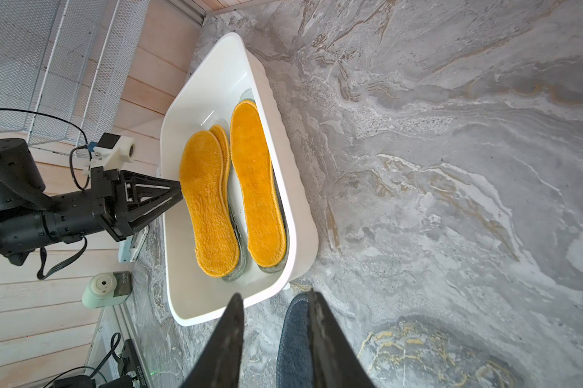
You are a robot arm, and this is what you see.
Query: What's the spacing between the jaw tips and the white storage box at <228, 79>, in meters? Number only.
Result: 0.394
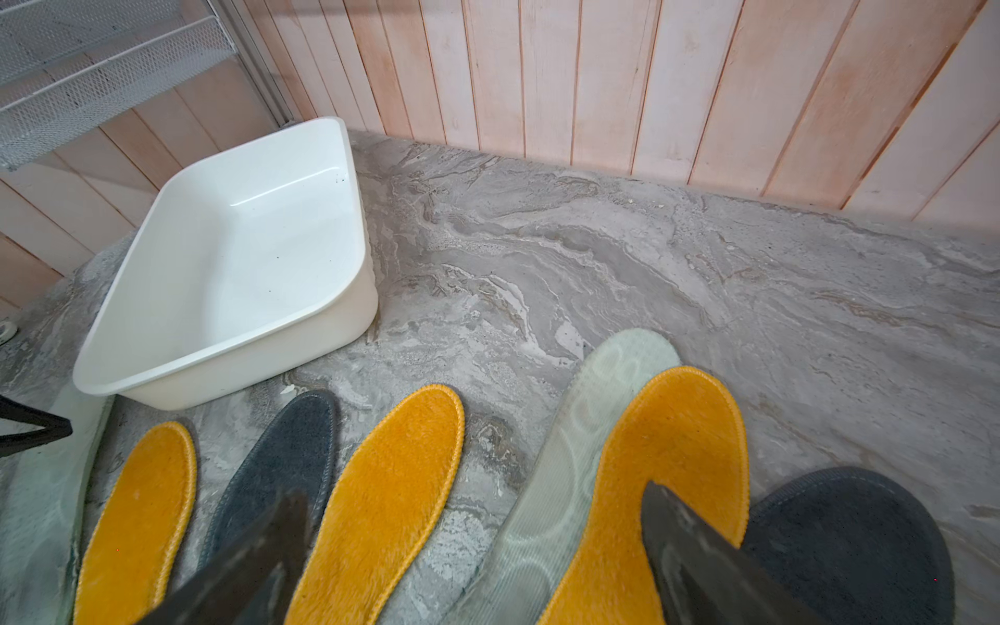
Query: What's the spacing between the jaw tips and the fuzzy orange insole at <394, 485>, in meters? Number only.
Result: 0.173
